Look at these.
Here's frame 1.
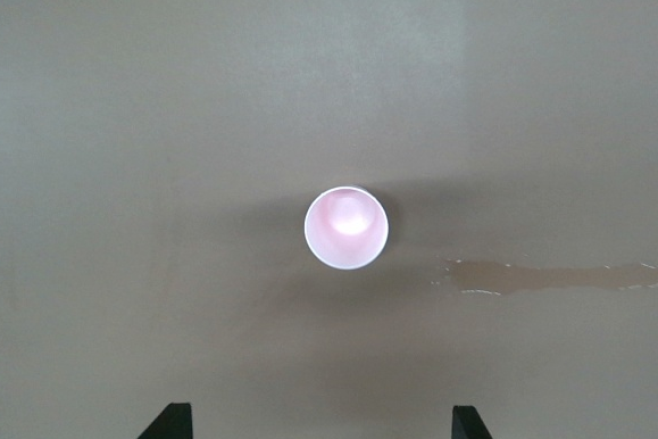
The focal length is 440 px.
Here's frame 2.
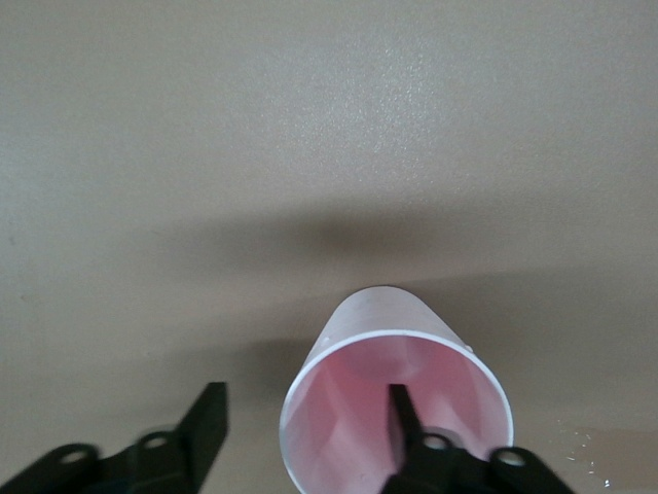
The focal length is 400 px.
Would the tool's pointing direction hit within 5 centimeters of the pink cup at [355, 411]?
yep
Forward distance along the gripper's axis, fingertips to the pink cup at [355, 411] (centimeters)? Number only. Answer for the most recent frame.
1.9
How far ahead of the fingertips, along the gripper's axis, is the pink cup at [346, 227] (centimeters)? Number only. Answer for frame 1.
30.8
